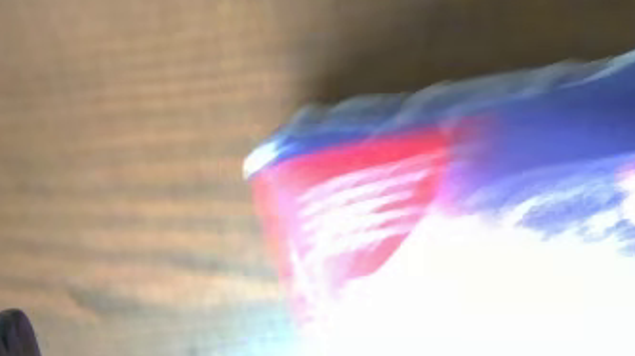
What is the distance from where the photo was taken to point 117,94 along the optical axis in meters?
0.25

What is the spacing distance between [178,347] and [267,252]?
0.175ft

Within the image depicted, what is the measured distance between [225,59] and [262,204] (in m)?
0.06

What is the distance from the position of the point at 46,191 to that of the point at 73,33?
0.220ft

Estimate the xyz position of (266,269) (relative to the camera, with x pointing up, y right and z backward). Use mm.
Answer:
(-35, -20, -246)

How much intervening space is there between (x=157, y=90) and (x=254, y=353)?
11.2 cm

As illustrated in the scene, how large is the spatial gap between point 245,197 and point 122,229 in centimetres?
5.3

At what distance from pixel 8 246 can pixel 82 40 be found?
3.63 inches

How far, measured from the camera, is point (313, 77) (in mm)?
239

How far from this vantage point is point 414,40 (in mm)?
232

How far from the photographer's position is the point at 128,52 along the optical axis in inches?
9.95

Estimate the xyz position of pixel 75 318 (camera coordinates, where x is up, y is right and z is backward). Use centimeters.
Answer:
(-5.8, -9.9, -26.1)

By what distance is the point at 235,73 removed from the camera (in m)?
0.24

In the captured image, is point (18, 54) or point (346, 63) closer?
point (346, 63)

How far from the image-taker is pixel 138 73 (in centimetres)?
25.2

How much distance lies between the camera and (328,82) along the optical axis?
0.24 m

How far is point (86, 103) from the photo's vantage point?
25.7 centimetres

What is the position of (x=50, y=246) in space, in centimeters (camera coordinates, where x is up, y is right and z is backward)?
(-2.8, -11.1, -26.2)

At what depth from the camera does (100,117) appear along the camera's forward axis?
0.840 feet
